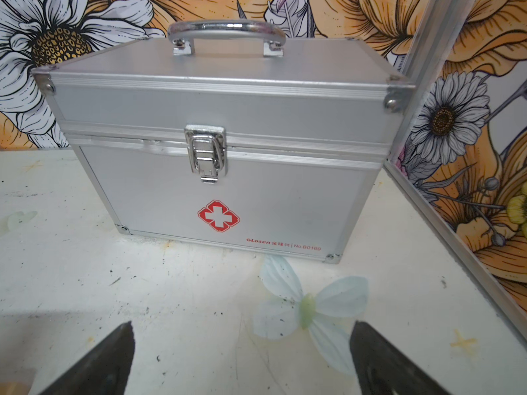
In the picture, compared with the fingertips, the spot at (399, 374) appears lower.
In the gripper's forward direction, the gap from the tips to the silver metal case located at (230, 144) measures 0.10 meters.
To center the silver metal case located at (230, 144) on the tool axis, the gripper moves 0.01 meters to the left and 0.05 meters up.
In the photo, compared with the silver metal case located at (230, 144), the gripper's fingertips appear lower.
